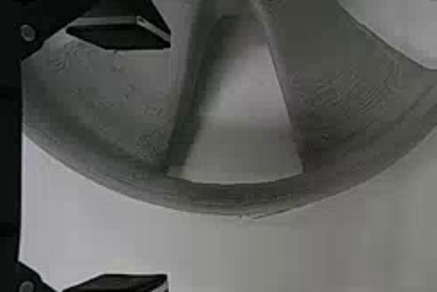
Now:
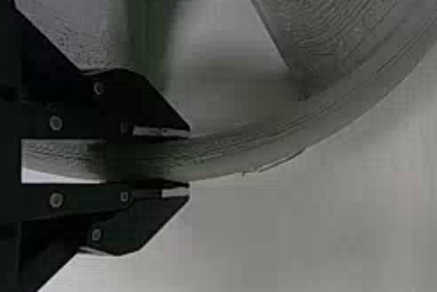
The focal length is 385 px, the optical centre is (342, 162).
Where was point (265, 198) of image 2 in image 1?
[259, 230]
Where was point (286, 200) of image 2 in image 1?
[276, 233]
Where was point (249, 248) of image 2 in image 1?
[242, 269]
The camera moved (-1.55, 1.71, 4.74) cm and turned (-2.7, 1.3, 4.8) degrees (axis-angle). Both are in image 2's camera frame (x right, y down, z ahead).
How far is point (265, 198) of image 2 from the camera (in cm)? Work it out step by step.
In image 1: (259, 230)
Lens distortion: small
Without the rotation = (259, 230) rotated by (2.7, -1.3, -4.8) degrees = (256, 219)
Shift in y = 219 - 198 = 21 px
Pixels from centre = 219 - 162 = 57 px
Depth = (focal length * move down - pixels from centre * move ahead) / shift = (385 * 1.71 - 57 * 4.74) / 21 = (658.35 - 270.18) / 21 = 388.17 / 21 = 18.5 cm
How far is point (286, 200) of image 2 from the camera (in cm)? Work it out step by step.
In image 1: (276, 233)
Lens distortion: small
Without the rotation = (276, 233) rotated by (2.7, -1.3, -4.8) degrees = (273, 220)
Shift in y = 220 - 200 = 20 px
Pixels from centre = 220 - 162 = 58 px
Depth = (focal length * move down - pixels from centre * move ahead) / shift = (385 * 1.71 - 58 * 4.74) / 20 = (658.35 - 274.92) / 20 = 383.43 / 20 = 19.2 cm
